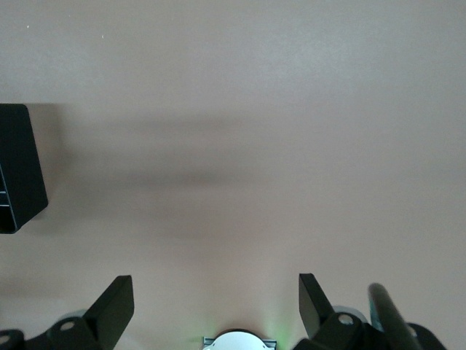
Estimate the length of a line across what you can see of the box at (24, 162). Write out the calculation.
True size ≈ 23.3 cm
Edges: (24, 104), (24, 224)
Size in the image = 224 − 104 = 120 px
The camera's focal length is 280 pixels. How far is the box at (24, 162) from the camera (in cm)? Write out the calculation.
Distance = focal length × true size ÷ size in the image = 280 × 23.3 ÷ 120 = 54.4 cm
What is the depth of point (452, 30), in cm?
47.0
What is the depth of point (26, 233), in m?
0.648
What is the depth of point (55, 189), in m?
0.609
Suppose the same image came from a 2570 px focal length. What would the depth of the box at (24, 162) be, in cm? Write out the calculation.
Distance = focal length × true size ÷ size in the image = 2570 × 23.3 ÷ 120 = 499.0 cm
